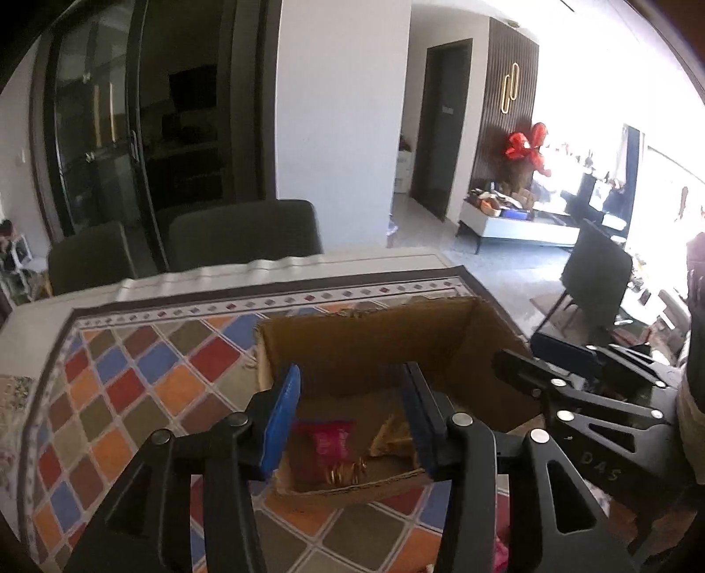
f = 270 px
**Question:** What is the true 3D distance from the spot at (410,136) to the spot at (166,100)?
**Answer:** 3.15 meters

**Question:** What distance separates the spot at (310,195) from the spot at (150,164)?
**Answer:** 2.58 meters

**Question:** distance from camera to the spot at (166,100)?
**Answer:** 1.98 meters

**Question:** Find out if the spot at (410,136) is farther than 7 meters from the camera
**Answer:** No

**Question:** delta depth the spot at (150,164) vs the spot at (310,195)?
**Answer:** 0.99 meters

